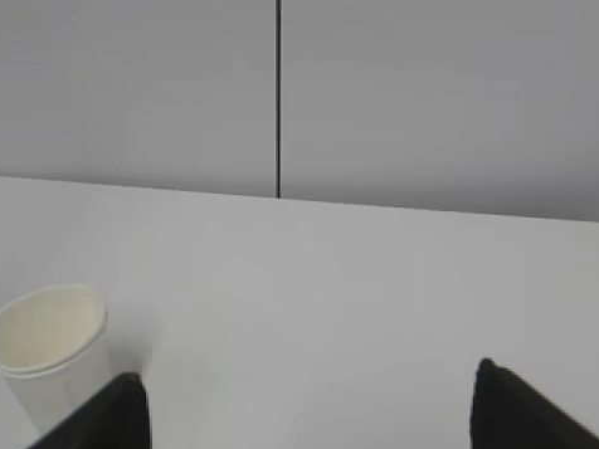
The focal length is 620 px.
Prompt: How big is the gap between the gripper tips and the cup at (43, 340)?
a) 753 mm
b) 168 mm
c) 356 mm
d) 80 mm
Response: c

